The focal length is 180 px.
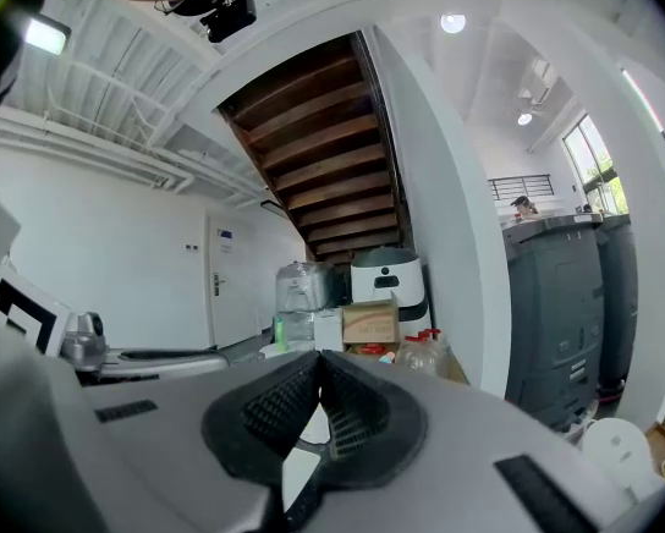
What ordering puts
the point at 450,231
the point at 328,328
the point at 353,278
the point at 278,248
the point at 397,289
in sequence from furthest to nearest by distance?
the point at 278,248, the point at 353,278, the point at 397,289, the point at 328,328, the point at 450,231

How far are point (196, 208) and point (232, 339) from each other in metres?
2.026

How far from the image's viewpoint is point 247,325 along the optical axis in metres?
2.835

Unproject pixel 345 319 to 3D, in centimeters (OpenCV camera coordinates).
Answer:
(7.8, 32.2, 109.5)

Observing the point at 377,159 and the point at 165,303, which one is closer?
the point at 377,159

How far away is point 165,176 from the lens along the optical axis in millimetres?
1585

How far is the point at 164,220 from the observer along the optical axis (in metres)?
1.799

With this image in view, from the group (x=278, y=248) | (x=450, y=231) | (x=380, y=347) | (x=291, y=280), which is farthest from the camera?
(x=278, y=248)

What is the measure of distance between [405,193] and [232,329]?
314.8 centimetres

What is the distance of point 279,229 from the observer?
3.806 metres

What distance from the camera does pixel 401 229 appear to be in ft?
6.908

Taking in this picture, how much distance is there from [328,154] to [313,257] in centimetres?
144.4

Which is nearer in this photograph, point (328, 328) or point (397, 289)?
point (328, 328)

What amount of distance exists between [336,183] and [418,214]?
2.895ft

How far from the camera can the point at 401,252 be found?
1250 millimetres

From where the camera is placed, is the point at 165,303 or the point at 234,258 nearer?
the point at 165,303

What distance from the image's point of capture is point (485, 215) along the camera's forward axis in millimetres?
461

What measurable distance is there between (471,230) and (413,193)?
48.11 inches

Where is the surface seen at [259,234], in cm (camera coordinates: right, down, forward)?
(-138.1, -61.4, 333.5)

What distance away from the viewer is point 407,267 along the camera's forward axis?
3.948ft

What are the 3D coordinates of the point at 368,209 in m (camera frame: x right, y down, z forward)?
(0.396, -0.620, 1.953)

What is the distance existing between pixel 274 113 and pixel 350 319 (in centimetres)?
178.0

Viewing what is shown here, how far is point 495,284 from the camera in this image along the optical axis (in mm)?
448
